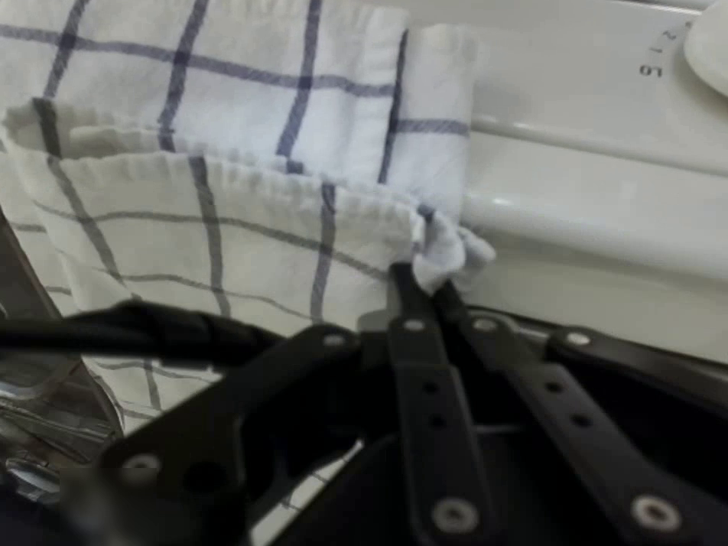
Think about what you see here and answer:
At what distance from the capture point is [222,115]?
0.160 metres

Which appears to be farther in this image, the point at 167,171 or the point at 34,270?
the point at 34,270

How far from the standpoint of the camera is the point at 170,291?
7.73 inches

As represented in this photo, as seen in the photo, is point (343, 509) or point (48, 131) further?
point (48, 131)

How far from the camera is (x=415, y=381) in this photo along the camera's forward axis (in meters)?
0.101

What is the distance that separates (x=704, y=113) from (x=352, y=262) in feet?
0.369

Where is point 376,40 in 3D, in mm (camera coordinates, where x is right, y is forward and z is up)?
(3, 160, 66)

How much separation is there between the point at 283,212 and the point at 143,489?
93 mm

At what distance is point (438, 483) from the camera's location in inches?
2.95

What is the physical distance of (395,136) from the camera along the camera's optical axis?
159mm

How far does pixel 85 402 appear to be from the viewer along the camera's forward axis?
1.032 ft

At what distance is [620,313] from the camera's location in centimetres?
17.5

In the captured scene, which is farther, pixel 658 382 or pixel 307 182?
pixel 307 182

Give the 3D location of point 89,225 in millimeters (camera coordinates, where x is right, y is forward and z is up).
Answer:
(-89, 177, 16)

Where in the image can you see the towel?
(248, 218)

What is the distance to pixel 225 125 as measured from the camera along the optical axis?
159mm

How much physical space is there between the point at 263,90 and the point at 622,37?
11.9 cm

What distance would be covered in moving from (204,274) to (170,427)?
0.101m
